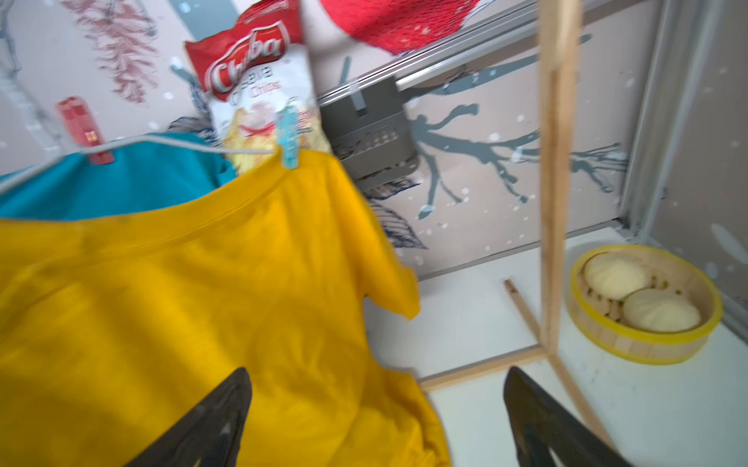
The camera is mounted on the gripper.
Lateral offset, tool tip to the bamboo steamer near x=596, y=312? About 32.4 centimeters right.
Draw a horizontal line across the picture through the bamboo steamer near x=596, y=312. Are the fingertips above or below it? In the picture, the fingertips are below the bamboo steamer near x=596, y=312.
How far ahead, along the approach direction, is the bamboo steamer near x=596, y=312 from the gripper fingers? 23.6 centimeters.
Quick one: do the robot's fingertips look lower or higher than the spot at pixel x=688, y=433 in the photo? In the photo, the robot's fingertips appear higher than the spot at pixel x=688, y=433.
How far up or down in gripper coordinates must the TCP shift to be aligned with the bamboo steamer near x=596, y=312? Move the gripper 18.6 centimeters down.
